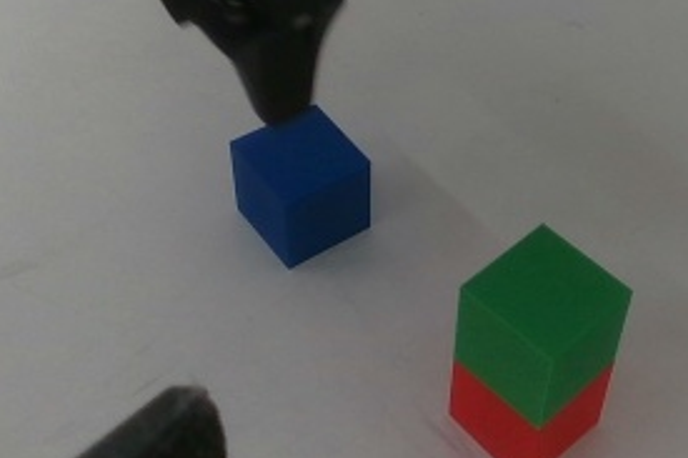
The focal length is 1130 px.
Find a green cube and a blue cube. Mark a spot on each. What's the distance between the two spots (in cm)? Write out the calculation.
Green cube: at (546, 301), depth ≈ 43.5 cm
Blue cube: at (301, 171), depth ≈ 54.3 cm
Difference in the image plane ≈ 12.5 cm
Depth difference = 54.3 − 43.5 = 10.8 cm
Straight-line distance = √(difference in the image plane² + depth difference²) = √(12.5² + 10.8²) = 16.5 cm
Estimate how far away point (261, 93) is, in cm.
44.5
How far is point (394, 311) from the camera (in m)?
0.558
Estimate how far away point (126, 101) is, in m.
0.639
